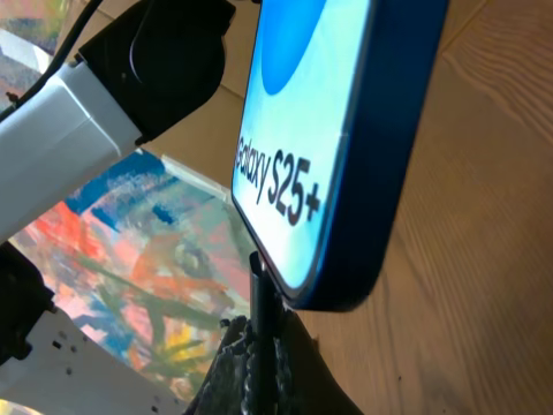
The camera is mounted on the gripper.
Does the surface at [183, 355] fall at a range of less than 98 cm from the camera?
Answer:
no
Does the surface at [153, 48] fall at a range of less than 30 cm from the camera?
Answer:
yes
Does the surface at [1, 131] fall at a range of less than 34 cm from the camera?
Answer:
yes
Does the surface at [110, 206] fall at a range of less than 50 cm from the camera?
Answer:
no
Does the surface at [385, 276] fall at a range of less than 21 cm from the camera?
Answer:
no
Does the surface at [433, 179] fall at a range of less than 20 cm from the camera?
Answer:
no
